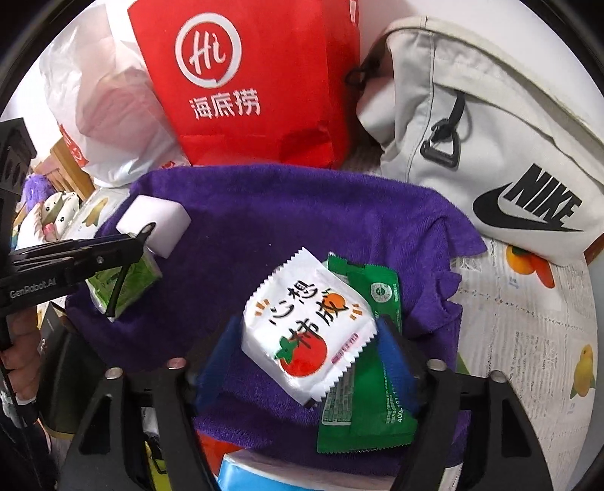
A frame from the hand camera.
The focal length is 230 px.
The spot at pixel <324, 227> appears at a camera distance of 199 mm.
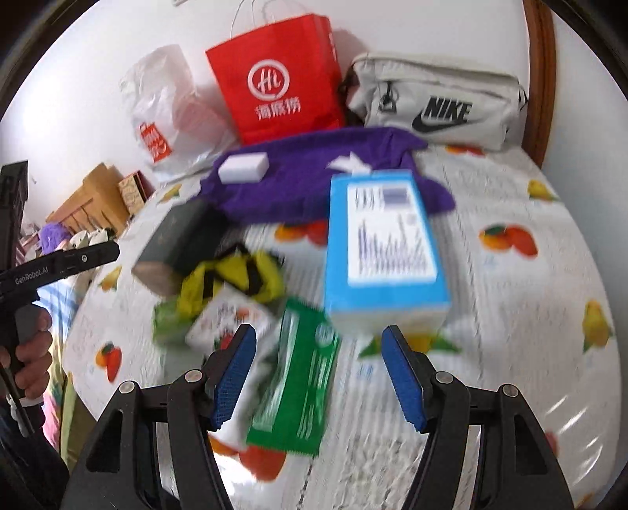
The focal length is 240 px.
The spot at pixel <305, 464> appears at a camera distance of 139 mm.
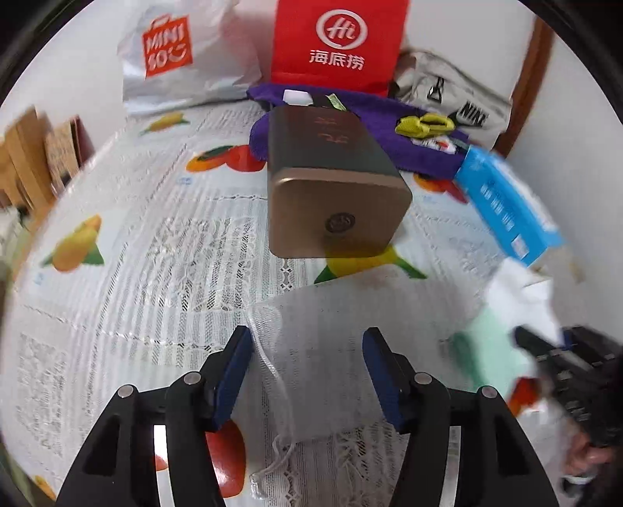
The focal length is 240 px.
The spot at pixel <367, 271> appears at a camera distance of 160 mm.
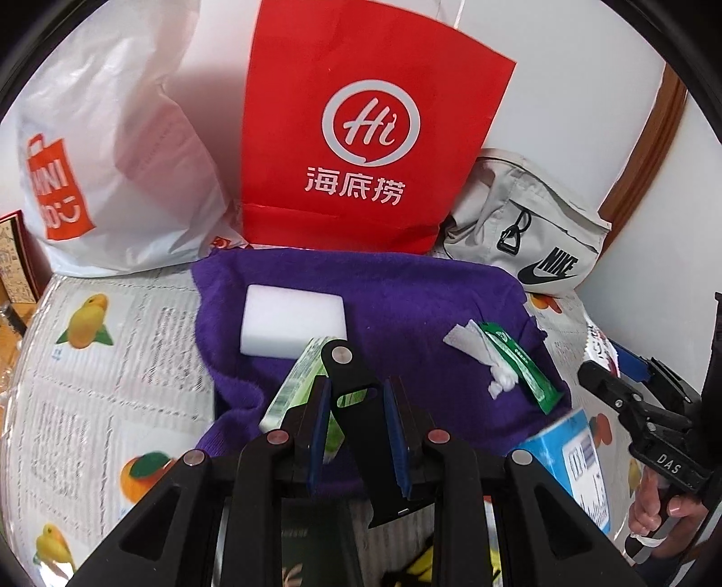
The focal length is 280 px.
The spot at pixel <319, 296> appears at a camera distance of 227 mm.
